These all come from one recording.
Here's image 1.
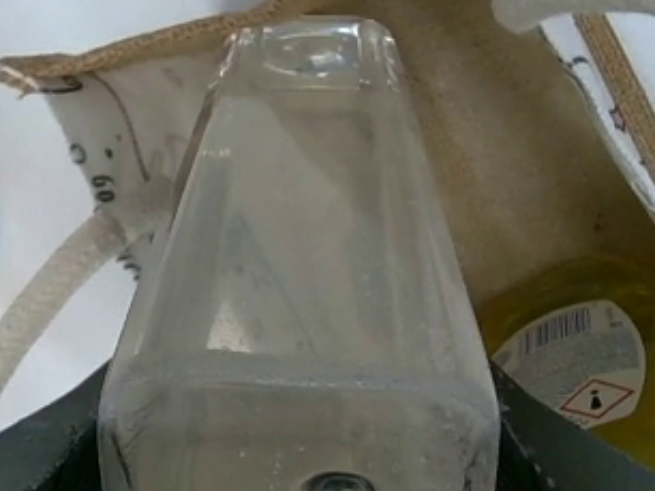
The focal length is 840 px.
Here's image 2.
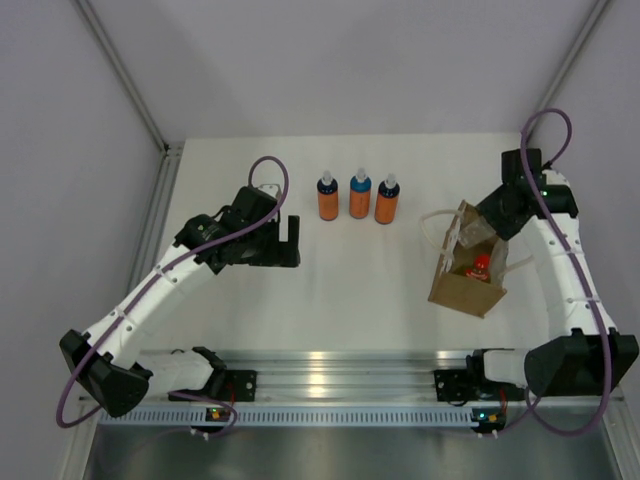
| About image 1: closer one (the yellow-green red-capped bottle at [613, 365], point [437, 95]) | the yellow-green red-capped bottle at [613, 365] |
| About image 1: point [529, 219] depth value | 33.2 centimetres |
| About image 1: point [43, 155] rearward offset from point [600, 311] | 8.8 centimetres |
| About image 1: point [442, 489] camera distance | 10.1 centimetres |
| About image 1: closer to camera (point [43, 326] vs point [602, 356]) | point [43, 326] |
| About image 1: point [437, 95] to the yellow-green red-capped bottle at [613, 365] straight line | 12.5 centimetres |
